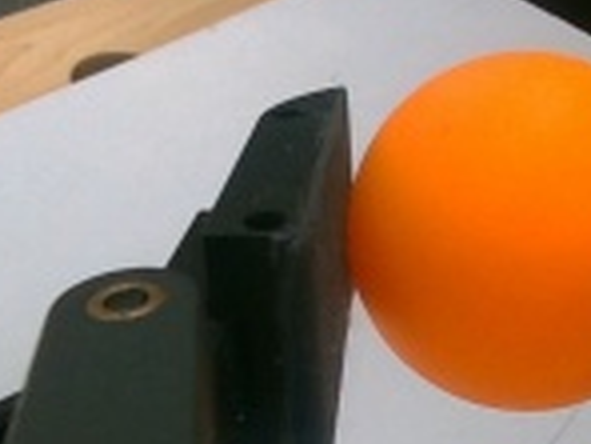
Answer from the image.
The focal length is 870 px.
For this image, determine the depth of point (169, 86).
Somewhere near 48.0 centimetres.
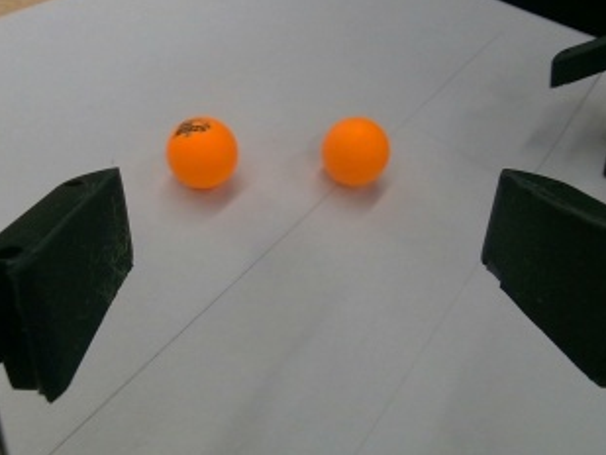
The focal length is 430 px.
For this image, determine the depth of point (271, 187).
Somewhere near 25.6 centimetres.
